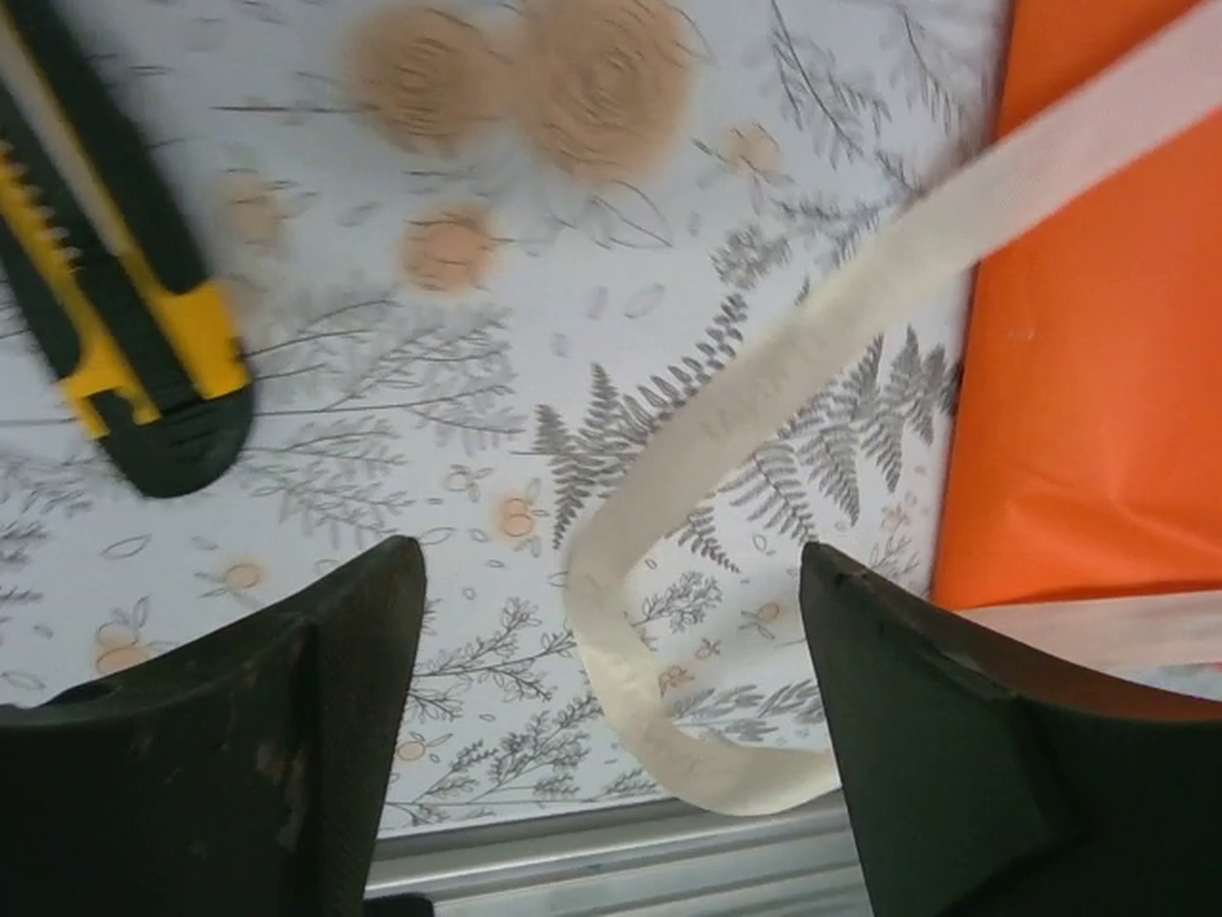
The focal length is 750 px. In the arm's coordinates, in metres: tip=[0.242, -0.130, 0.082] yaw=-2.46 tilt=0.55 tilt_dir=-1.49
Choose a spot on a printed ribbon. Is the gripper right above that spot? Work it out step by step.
Printed ribbon: at (1165, 86)
Spot straight below the gripper: (527, 424)
Error right in the picture ≈ 0.161 m
Error up in the picture ≈ 0.086 m
Picture right, in the arm's axes = (cos(yaw), sin(yaw)) = (cos(-2.46), sin(-2.46)) = (-0.777, -0.630)
Picture up, in the arm's axes = (-sin(yaw), cos(yaw)) = (0.630, -0.777)
Move = error right × picture right + error up × picture up = 0.161 × (-0.777, -0.630) + 0.086 × (0.630, -0.777) = (-0.071, -0.168) m
Goal = tip + move = (0.242, -0.130) + (-0.071, -0.168) = (0.171, -0.298) m
Distance to move = √((-0.071)² + (-0.168)²) = 0.182 m
Lined up (within 0.02 m)? 0.182 ≥ 0.02, so no
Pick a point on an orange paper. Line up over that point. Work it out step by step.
Orange paper: at (1083, 491)
Spot straight below the gripper: (527, 424)
Error right in the picture ≈ 0.179 m
Error up in the picture ≈ -0.033 m
Picture right, in the arm's axes = (cos(yaw), sin(yaw)) = (cos(-2.46), sin(-2.46)) = (-0.777, -0.630)
Picture up, in the arm's axes = (-sin(yaw), cos(yaw)) = (0.630, -0.777)
Move = error right × picture right + error up × picture up = 0.179 × (-0.777, -0.630) + (-0.033) × (0.630, -0.777) = (-0.160, -0.087) m
Goal = tip + move = (0.242, -0.130) + (-0.160, -0.087) = (0.082, -0.217) m
Distance to move = √((-0.160)² + (-0.087)²) = 0.182 m
Already lined up (within 0.02 m)? 0.182 ≥ 0.02, so no
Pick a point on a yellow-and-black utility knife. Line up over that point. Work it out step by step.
Yellow-and-black utility knife: at (121, 300)
Spot straight below the gripper: (527, 424)
Error right in the picture ≈ -0.089 m
Error up in the picture ≈ 0.046 m
Picture right, in the arm's axes = (cos(yaw), sin(yaw)) = (cos(-2.46), sin(-2.46)) = (-0.777, -0.630)
Picture up, in the arm's axes = (-sin(yaw), cos(yaw)) = (0.630, -0.777)
Move = error right × picture right + error up × picture up = -0.089 × (-0.777, -0.630) + 0.046 × (0.630, -0.777) = (0.098, 0.020) m
Goal = tip + move = (0.242, -0.130) + (0.098, 0.020) = (0.340, -0.110) m
Distance to move = √(0.098² + 0.020²) = 0.100 m
Already lined up (within 0.02 m)? 0.100 ≥ 0.02, so no
